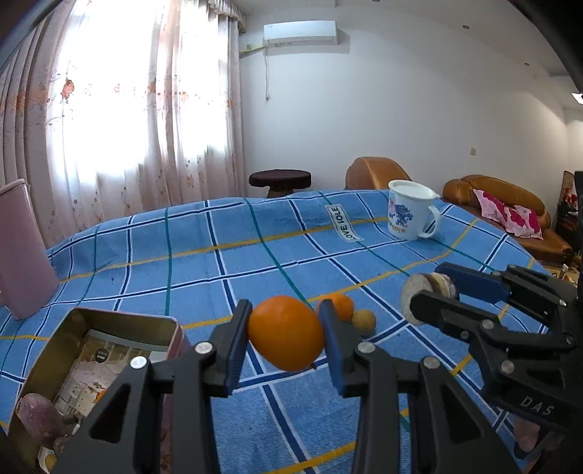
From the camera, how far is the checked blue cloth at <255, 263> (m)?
0.316 m
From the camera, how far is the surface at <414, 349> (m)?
0.169 m
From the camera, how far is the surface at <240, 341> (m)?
0.087 m
